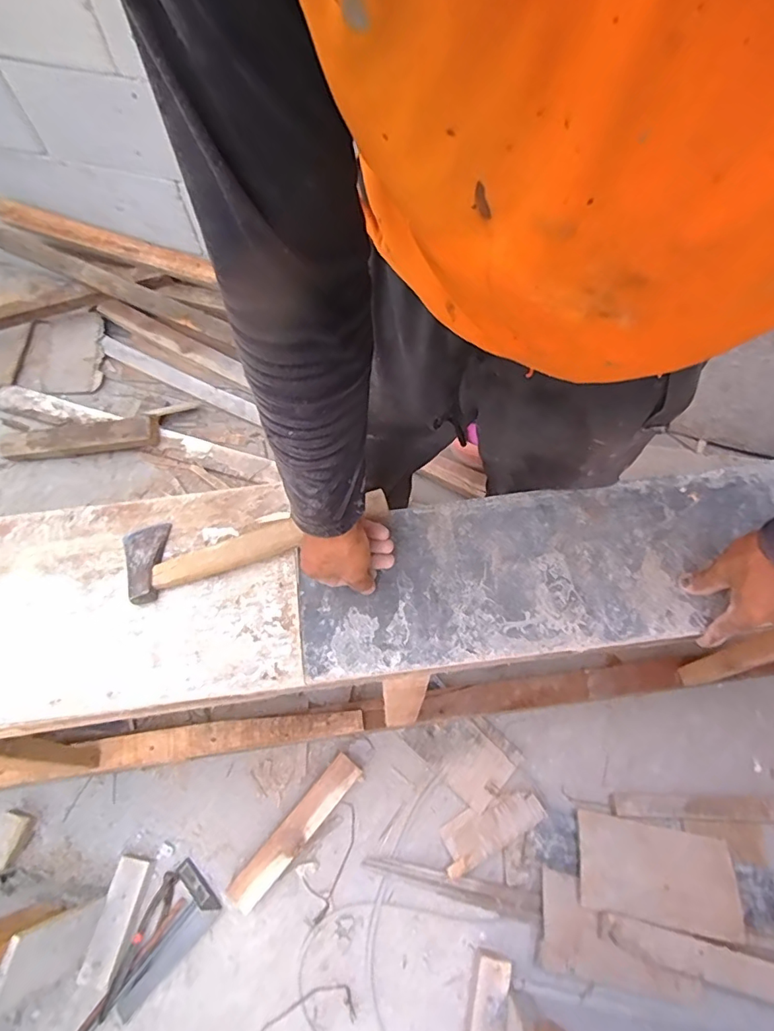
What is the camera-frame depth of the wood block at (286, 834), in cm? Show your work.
Edge pixels: (353, 762), (231, 908)
True size parallel to the image plane ≈ 36.5 cm
Size in pixels = √((353 - 231)² + (908 - 762)²) = 190 px
Focal length ≈ 510 px
Distance from the camera = focal length · true size / size in pixels = 510 · 36.5 / 190 = 98.0 cm
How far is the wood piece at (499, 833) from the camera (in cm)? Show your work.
Edge pixels: (446, 872), (542, 806)
True size parallel to the image plane ≈ 22.5 cm
Size in pixels = √((542 - 446)² + (872 - 806)²) = 116 px
Distance from the camera = focal length · true size / size in pixels = 510 · 22.5 / 116 = 98.9 cm
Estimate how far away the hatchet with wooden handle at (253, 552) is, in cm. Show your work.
Edge pixels: (127, 585), (384, 495)
True size parallel to the image plane ≈ 32.4 cm
Size in pixels = √((384 - 127)² + (585 - 495)²) = 272 px
Distance from the camera = focal length · true size / size in pixels = 510 · 32.4 / 272 = 60.8 cm
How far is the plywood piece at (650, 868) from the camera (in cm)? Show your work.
Edge pixels: (579, 859), (739, 894)
True size parallel to the image plane ≈ 29.8 cm
Size in pixels = √((739 - 579)² + (894 - 859)²) = 164 px
Distance from the camera = focal length · true size / size in pixels = 510 · 29.8 / 164 = 92.7 cm
